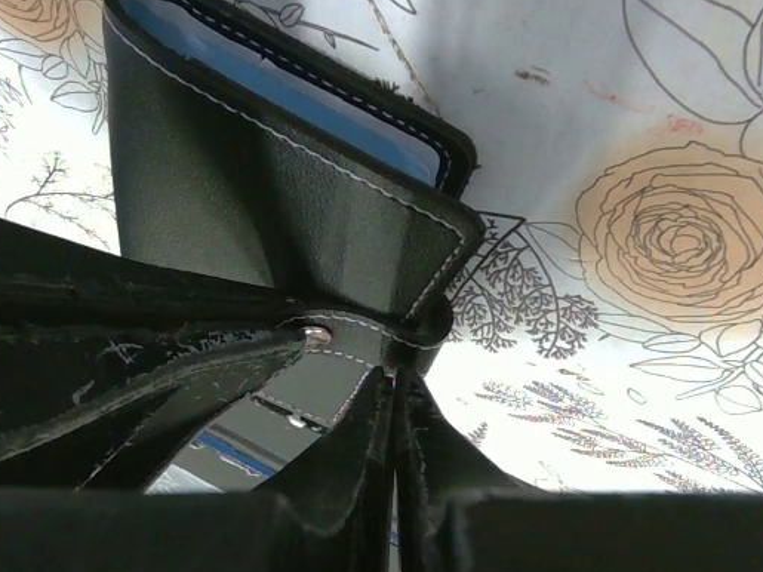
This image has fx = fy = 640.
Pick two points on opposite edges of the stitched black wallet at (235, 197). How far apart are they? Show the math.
Physical size ≈ 8.1 cm
Opposite edges: (110, 130), (449, 313)
Apparent size = √((449 - 110)² + (313 - 130)²) = 385 px
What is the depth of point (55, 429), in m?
0.081
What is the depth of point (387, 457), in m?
0.093
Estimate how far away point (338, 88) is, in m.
0.113
